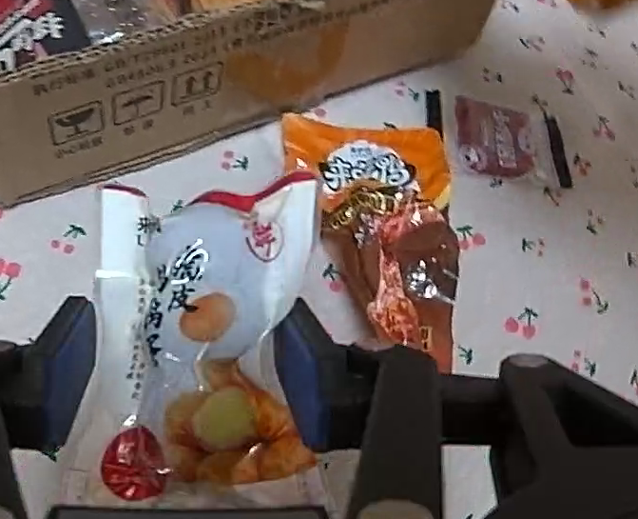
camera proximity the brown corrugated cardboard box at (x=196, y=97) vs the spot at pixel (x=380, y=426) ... The spot at pixel (x=380, y=426)
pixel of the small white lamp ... Not visible
